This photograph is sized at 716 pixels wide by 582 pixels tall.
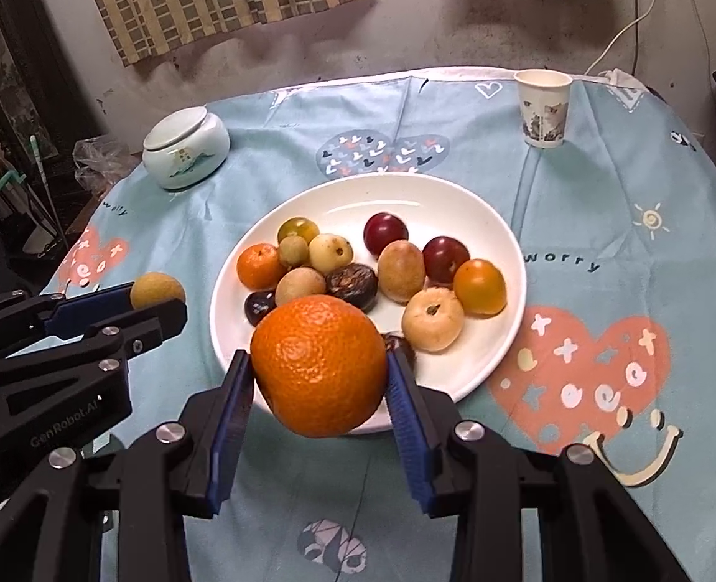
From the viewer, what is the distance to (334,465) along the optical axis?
0.240 metres

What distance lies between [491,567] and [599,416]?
0.231m

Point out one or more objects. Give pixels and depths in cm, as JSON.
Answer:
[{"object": "plate", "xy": [472, 349], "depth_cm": 26.2}]

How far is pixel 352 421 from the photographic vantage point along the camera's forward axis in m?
0.108

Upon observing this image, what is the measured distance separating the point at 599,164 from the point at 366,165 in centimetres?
28.2

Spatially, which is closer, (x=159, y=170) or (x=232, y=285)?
(x=232, y=285)

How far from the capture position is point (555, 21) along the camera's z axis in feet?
2.415

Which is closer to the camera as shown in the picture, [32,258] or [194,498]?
[194,498]

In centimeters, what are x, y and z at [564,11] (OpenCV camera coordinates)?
(57.7, -71.7, 70.2)

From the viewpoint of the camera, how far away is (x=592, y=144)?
38.0 cm

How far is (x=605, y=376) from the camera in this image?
23.0 centimetres

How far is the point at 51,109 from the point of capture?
3.378 ft

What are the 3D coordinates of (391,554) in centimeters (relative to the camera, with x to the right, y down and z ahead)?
(2.5, 16.5, 19.7)

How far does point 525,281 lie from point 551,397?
0.277ft

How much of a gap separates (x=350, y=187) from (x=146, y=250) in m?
0.267

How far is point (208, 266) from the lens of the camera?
376mm

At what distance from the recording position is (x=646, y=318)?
0.793 ft

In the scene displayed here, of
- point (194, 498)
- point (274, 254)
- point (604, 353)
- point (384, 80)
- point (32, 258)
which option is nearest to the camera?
point (194, 498)
